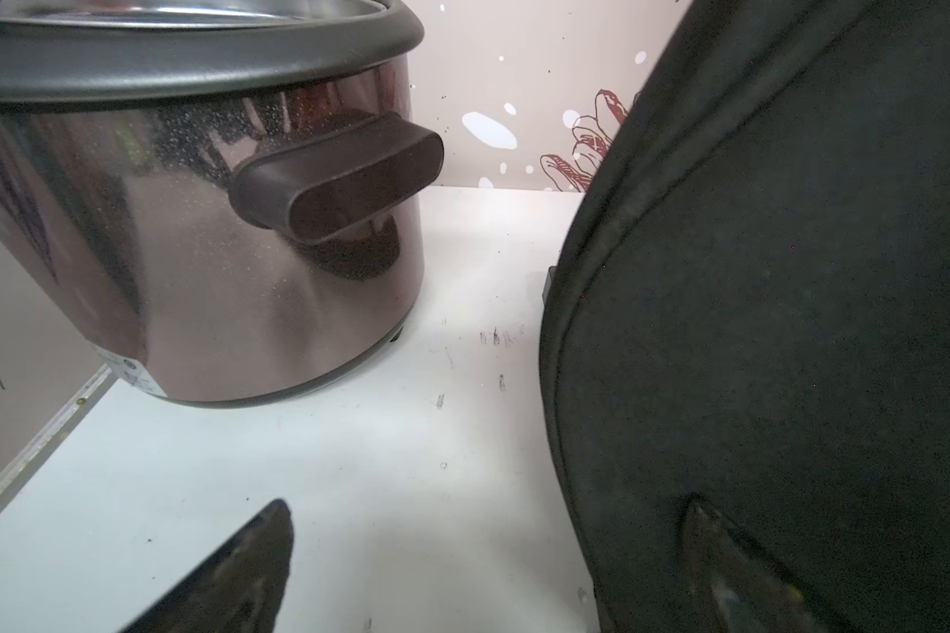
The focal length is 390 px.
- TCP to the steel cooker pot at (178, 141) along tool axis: 0.07 meters
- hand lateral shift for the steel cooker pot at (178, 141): left by 0.10 meters
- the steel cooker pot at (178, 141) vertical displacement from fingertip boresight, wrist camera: up by 0.07 meters
